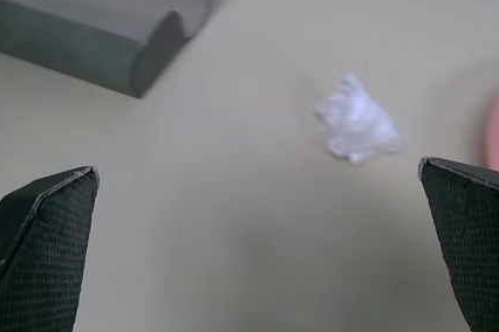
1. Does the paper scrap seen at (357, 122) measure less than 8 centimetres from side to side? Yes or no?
yes
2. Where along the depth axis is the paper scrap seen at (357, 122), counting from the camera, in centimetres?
Approximately 21.7 centimetres.
